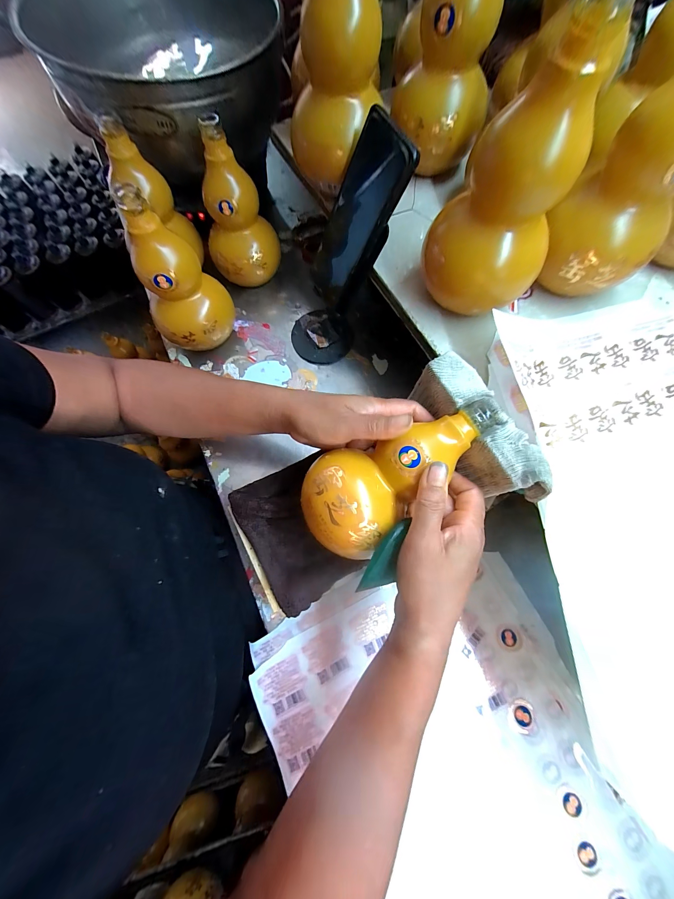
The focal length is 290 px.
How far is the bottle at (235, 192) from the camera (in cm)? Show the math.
Opposite edges: (198, 120), (269, 280)
Actual size ≈ 23.3 cm
Size in pixels = sqrt((269 - 198)^2 + (280 - 120)^2) = 175 px
Depth = focal length * actual size / size in pixels = 290 * 23.3 / 175 = 38.6 cm
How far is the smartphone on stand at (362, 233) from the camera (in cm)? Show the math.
Opposite edges: (395, 126), (308, 362)
Actual size ≈ 29.2 cm
Size in pixels = sqrt((395 - 308)^2 + (362 - 126)^2) = 252 px
Depth = focal length * actual size / size in pixels = 290 * 29.2 / 252 = 33.6 cm
